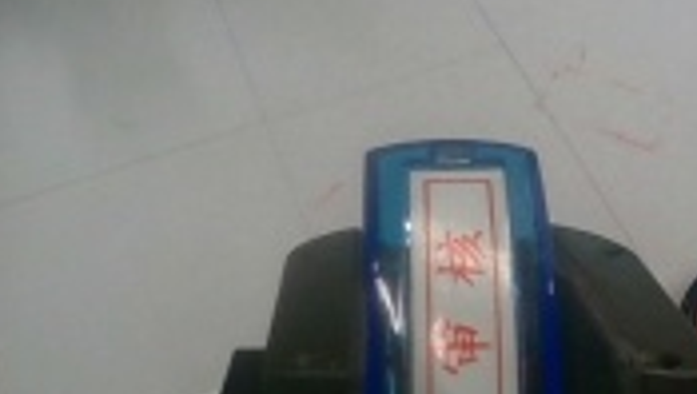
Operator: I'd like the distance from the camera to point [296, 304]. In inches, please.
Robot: Around 3.5in
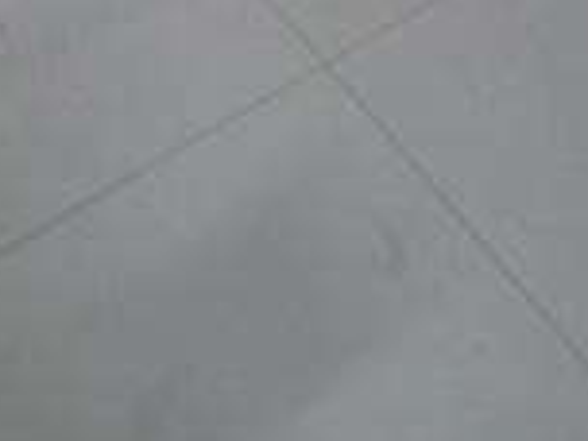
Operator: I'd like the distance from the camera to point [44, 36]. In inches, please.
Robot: Around 7.7in
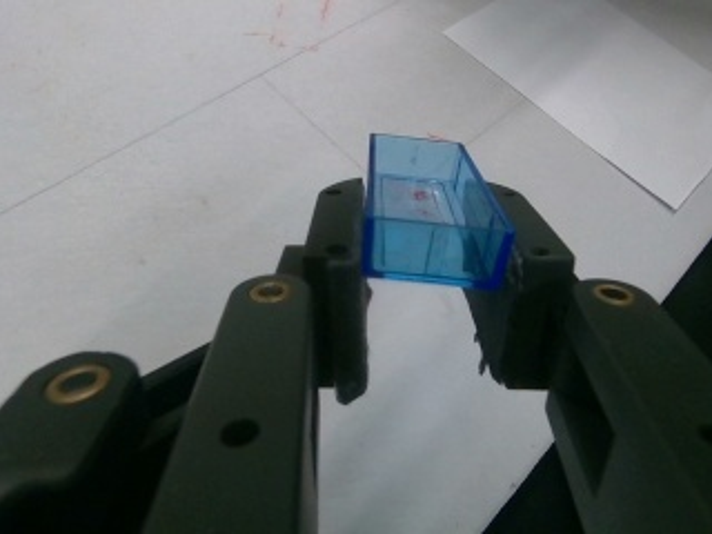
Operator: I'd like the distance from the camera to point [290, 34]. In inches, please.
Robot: Around 9.7in
